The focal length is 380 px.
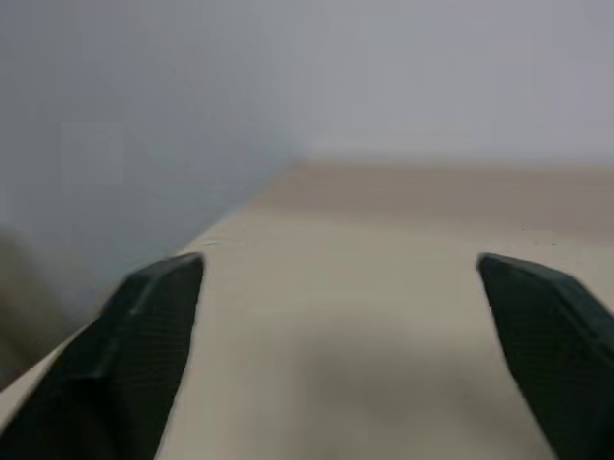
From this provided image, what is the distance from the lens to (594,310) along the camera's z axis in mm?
65

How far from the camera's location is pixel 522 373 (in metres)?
0.081

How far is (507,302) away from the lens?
0.287 ft

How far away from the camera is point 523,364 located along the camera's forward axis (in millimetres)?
81

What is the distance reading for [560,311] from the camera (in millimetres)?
67

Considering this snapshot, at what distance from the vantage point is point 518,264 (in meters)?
0.084

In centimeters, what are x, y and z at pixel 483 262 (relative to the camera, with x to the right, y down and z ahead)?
(4.7, 0.8, 10.1)

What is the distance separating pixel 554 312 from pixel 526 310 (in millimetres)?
10

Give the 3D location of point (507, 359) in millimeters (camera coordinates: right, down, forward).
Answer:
(47, 30, 89)

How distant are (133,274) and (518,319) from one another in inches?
3.29

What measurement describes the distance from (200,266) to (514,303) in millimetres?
77

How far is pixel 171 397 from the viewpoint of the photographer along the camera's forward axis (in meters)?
0.073

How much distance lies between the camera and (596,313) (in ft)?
0.211

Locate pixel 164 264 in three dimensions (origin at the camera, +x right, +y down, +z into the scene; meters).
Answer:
(-0.033, 0.008, 0.087)

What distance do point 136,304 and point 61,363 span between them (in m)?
0.014

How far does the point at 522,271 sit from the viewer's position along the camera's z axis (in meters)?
0.081
